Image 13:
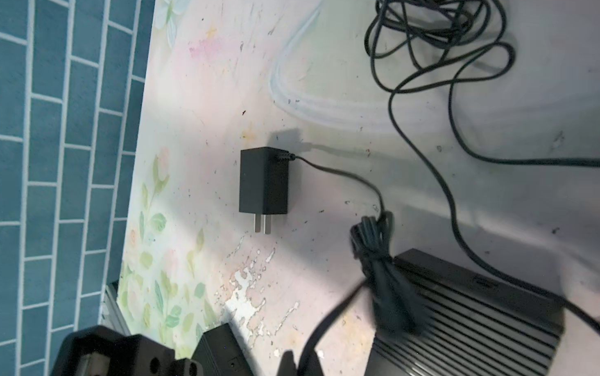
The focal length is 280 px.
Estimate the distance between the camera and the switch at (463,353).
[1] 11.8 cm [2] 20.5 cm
1
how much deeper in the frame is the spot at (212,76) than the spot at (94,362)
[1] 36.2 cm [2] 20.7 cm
2
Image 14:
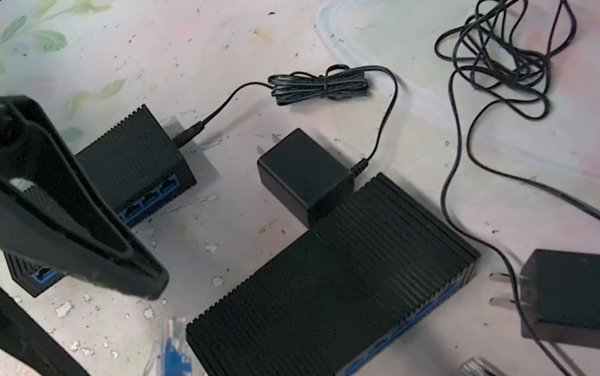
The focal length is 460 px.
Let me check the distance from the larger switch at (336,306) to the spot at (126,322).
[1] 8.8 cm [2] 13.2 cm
2
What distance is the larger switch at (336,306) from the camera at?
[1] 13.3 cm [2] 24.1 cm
2
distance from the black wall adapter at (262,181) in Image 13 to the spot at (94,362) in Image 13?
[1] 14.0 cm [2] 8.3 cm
1
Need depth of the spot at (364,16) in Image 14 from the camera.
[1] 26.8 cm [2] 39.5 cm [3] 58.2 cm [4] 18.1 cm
2
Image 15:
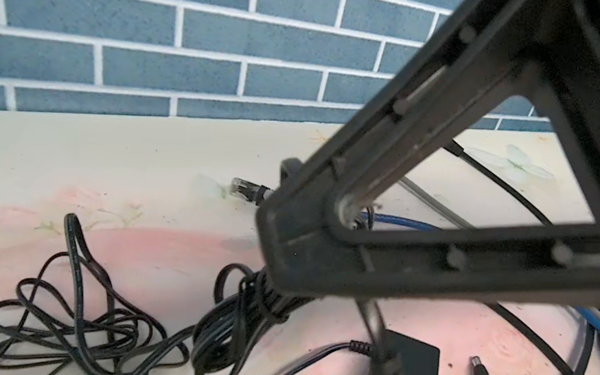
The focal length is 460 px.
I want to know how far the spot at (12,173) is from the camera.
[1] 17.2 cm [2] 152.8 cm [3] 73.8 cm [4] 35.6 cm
4
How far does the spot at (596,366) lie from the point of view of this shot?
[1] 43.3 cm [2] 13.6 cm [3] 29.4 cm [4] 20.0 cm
3
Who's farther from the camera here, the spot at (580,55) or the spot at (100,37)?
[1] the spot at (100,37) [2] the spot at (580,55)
1
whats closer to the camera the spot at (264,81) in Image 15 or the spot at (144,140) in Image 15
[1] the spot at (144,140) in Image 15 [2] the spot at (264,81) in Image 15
1
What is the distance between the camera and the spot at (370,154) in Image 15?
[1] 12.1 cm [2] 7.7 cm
2
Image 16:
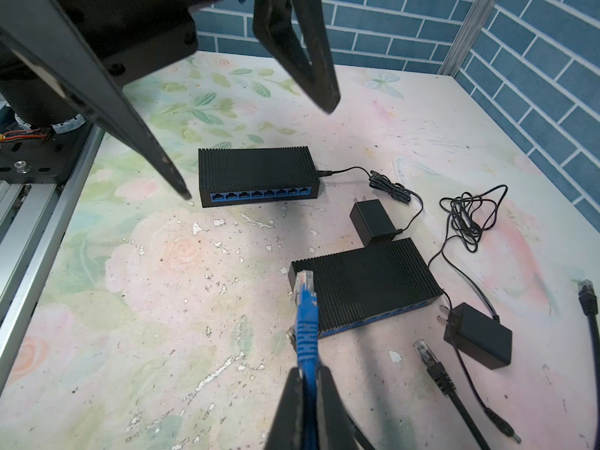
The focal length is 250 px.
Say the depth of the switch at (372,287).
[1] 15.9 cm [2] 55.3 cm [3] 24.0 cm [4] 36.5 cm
3
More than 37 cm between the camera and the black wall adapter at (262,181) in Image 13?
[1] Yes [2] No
2
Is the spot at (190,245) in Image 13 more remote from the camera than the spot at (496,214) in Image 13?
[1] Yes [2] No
1
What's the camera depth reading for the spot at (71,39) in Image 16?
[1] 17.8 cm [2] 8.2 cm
2
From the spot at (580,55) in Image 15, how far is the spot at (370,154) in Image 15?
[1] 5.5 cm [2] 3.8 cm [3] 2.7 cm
2
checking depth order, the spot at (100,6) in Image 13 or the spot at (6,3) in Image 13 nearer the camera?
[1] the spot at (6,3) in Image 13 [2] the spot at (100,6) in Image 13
1
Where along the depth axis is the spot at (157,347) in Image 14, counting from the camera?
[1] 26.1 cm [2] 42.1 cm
1
